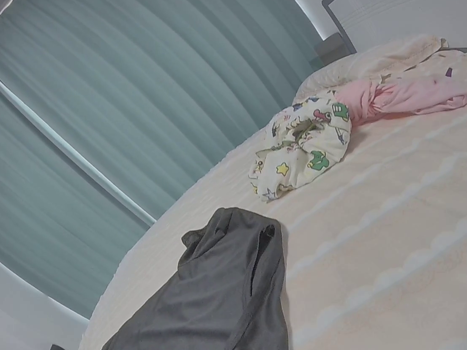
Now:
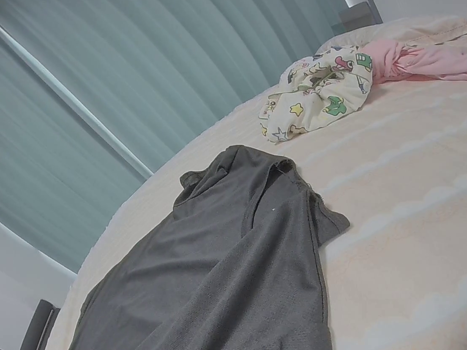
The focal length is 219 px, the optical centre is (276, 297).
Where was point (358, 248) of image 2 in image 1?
[345, 322]
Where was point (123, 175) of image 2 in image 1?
[126, 222]
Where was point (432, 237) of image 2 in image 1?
[410, 307]
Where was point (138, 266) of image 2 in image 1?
[150, 326]
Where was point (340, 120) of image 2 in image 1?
[323, 175]
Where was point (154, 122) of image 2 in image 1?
[153, 171]
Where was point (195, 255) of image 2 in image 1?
[202, 321]
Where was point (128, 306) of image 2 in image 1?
out of view
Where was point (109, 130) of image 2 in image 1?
[110, 180]
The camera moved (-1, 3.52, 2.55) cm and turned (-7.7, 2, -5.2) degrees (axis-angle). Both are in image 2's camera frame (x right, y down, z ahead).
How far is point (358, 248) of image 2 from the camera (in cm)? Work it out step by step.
Match in image 1: (345, 322)
Lens distortion: small
With the camera's turn undone = (345, 322) rotated by (7.7, -2, 5.2) degrees = (335, 298)
Disparity in y = 298 - 248 = 50 px
Pixels from centre = 298 - 297 = 1 px
Depth = (focal length * move down - pixels from centre * move ahead) / disparity = (219 * 3.52 - 1 * 2.55) / 50 = (770.88 - 2.55) / 50 = 768.33 / 50 = 15.4 cm
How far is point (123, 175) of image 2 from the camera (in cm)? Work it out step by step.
Match in image 1: (126, 222)
Lens distortion: too large to triangulate
Estimated depth: about 137.0 cm
